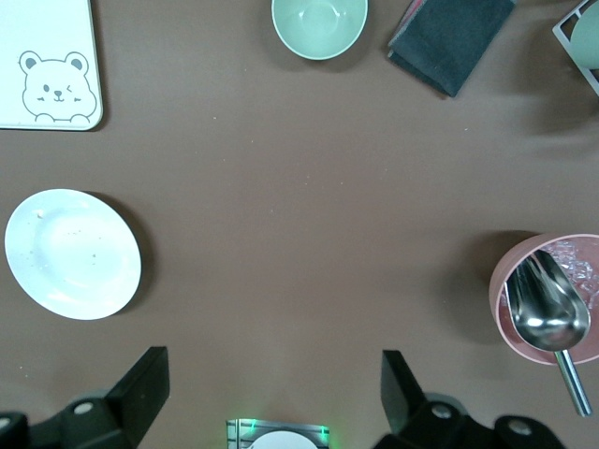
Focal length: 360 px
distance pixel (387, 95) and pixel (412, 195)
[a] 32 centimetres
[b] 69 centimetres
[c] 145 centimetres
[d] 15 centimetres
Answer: d
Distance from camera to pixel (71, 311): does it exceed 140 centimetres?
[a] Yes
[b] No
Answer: b
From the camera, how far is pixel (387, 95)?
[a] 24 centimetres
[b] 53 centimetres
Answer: b
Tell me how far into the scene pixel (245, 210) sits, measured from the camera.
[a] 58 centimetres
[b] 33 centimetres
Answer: a
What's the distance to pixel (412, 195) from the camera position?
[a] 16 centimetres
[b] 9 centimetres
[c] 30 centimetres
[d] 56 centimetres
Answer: d
